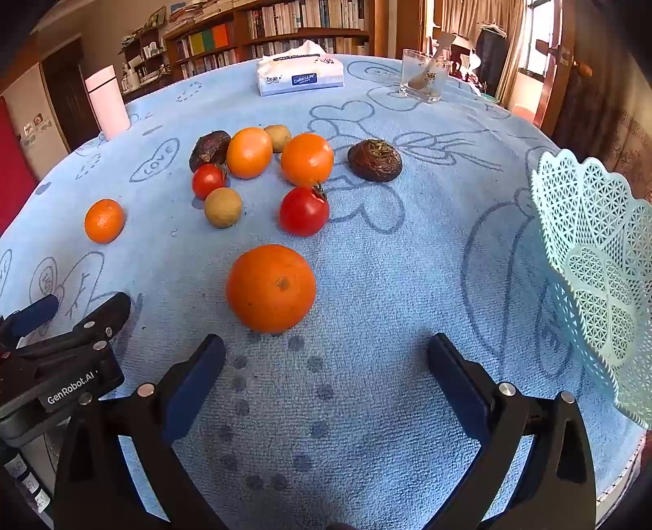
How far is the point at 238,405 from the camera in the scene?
9.0 cm

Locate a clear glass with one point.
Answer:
[422, 76]

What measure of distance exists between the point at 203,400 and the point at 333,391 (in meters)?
0.052

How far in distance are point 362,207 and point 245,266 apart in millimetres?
88

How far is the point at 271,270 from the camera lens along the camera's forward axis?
0.316ft

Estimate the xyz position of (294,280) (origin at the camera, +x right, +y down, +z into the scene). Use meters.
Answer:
(-0.011, 0.005, 0.098)

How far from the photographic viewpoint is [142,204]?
0.176 metres

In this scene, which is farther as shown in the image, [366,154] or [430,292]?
[366,154]

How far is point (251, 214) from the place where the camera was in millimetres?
157

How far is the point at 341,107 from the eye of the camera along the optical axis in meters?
0.247

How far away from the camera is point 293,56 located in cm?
27.8

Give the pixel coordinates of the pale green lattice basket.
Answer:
(603, 261)

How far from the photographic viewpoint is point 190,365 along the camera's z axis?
0.250ft

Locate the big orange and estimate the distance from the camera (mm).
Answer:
(271, 288), 94 mm

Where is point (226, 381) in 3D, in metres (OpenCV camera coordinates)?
(-0.043, 0.051, 0.097)

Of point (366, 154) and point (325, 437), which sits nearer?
point (325, 437)

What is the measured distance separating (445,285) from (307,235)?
81 millimetres

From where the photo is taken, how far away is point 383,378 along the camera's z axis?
9.7cm

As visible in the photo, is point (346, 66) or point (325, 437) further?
point (346, 66)

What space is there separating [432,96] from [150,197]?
0.375m
